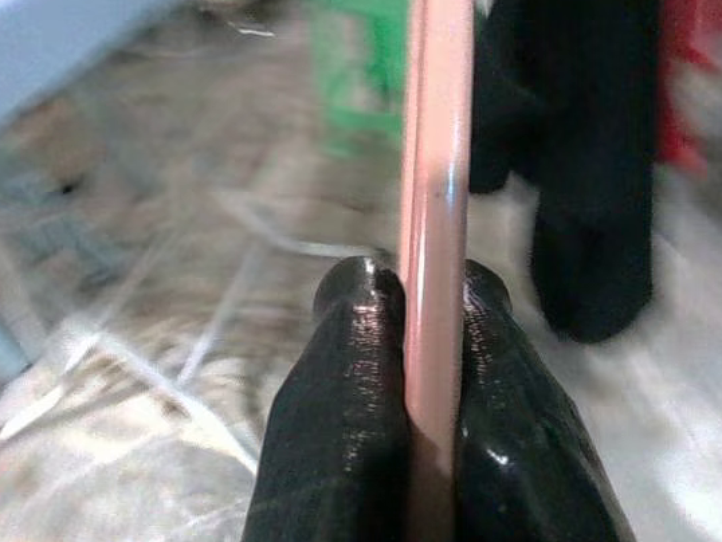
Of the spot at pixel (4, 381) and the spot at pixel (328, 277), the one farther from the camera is the spot at pixel (4, 381).
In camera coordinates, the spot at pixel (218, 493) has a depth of 83.5 centimetres.
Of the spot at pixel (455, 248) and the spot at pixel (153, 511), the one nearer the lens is the spot at pixel (455, 248).
